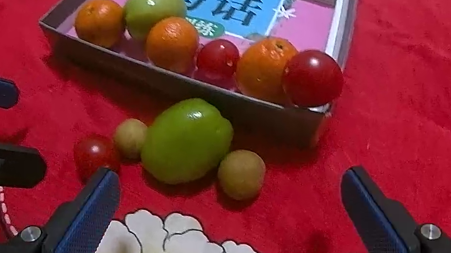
Thinking about their actual sizes, which is smaller, the green fruit at (186, 143) or the red tomato at (313, 81)? red tomato
The red tomato at (313, 81) doesn't move. Which way, right or left, does the green fruit at (186, 143) need to travel in the image to reach it? right
in the photo, does the red tomato at (313, 81) have to go down or up to get to the green fruit at (186, 143)? down
